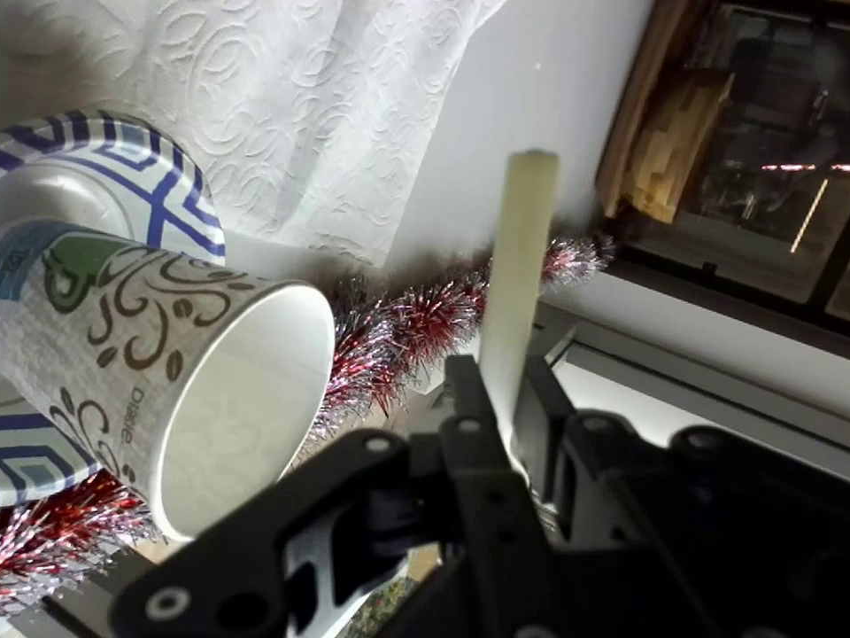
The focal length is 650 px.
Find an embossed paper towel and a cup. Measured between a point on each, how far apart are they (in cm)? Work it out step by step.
Embossed paper towel: pixel (295, 87), depth ~ 33.9 cm
Cup: pixel (166, 351), depth ~ 18.0 cm
Difference in the image plane ~ 13.2 cm
Depth difference = 33.9 - 18.0 = 15.9 cm
Total distance = sqrt(difference in the image plane**2 + depth difference**2) = sqrt(13.2**2 + 15.9**2) = 20.7 cm
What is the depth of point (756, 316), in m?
1.93
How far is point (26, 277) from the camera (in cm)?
21.2
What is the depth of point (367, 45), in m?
0.39
